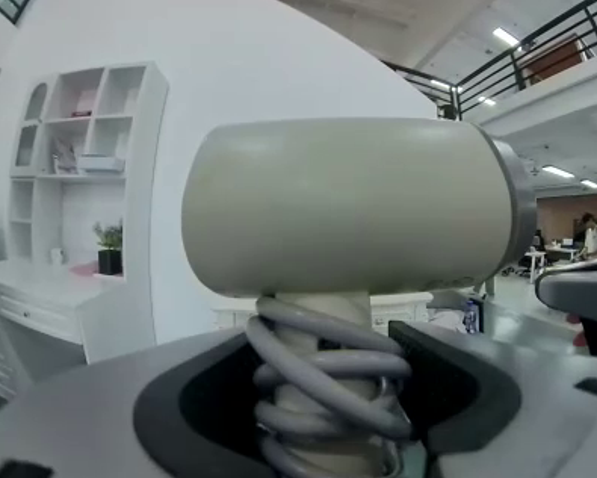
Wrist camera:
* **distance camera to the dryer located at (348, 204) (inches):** 3
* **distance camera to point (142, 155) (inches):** 41
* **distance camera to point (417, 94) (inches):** 51
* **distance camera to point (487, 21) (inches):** 90
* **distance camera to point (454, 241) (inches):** 3
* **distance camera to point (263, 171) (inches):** 3
